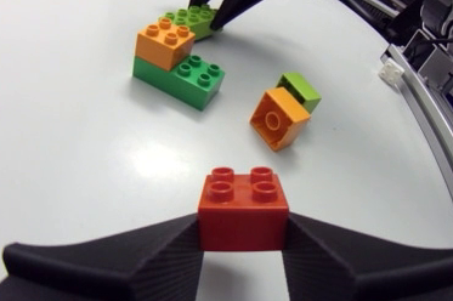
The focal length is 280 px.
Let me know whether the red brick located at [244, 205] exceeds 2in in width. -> No
